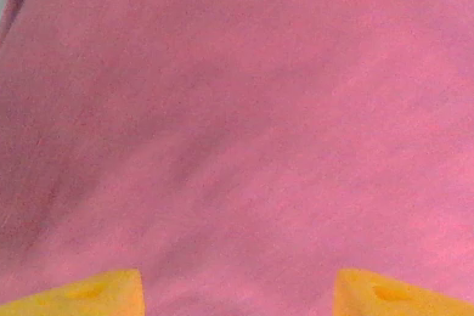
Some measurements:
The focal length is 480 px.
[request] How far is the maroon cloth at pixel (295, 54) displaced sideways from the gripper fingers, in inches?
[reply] Right: 0.6 in
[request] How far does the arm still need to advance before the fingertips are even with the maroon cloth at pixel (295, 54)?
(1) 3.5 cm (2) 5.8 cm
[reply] 2
